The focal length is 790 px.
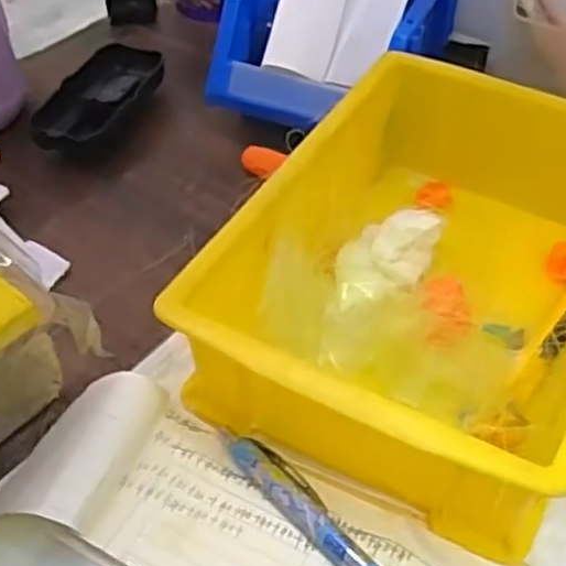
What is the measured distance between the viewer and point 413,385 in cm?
37.1

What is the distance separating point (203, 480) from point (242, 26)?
29.9 cm

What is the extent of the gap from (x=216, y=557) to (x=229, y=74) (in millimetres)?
306

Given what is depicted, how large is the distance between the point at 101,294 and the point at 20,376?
8.8 centimetres

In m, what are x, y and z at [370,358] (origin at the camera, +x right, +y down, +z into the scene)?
(0.042, 0.036, 0.374)

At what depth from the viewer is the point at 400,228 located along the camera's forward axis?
417mm

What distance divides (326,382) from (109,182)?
254mm

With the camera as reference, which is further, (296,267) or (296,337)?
(296,267)

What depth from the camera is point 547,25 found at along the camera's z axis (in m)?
0.454

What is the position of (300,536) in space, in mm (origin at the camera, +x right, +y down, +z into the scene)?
(7, 107, 327)

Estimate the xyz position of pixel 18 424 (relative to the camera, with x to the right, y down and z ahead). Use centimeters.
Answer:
(-12.3, 6.6, 36.4)

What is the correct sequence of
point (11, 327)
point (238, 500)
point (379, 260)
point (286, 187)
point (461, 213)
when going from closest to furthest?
point (11, 327), point (238, 500), point (286, 187), point (379, 260), point (461, 213)

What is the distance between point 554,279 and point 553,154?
0.271 ft

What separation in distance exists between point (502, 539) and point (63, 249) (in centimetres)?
28.3

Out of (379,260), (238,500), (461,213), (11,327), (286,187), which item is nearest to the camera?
(11,327)

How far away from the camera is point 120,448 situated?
0.334 m

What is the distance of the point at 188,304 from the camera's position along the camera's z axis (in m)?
0.327

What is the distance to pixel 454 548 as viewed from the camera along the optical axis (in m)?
0.320

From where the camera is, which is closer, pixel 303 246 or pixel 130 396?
pixel 130 396

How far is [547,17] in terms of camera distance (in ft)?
1.477

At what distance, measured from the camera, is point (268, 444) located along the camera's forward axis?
1.171 ft

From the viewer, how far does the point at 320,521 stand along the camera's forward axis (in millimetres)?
323

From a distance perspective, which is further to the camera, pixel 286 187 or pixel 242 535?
pixel 286 187
